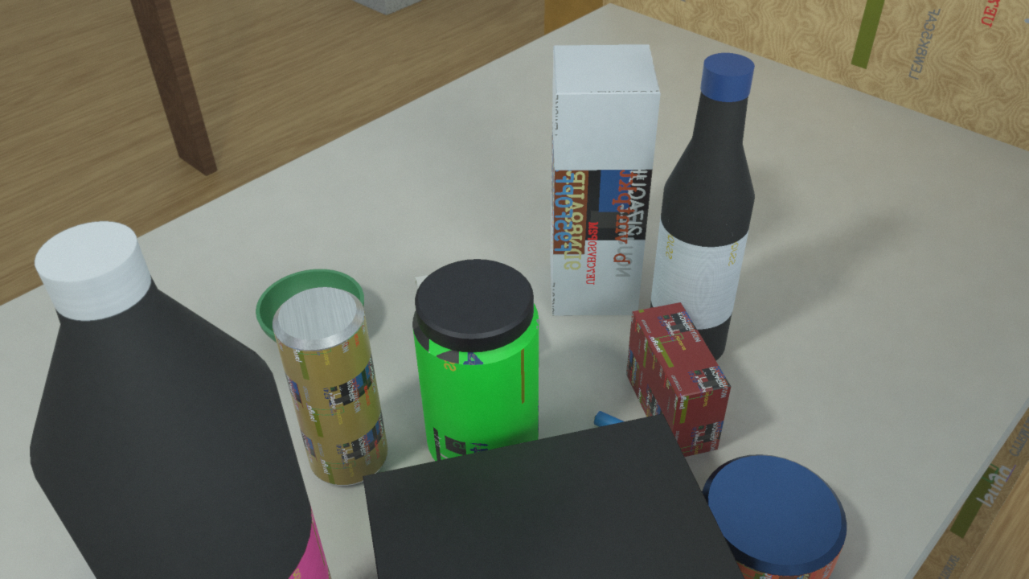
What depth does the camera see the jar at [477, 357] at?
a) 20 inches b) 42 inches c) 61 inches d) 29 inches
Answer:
a
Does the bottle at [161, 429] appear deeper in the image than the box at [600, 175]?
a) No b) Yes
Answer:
a
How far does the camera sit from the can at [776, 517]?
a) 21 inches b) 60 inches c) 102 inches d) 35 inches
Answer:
a
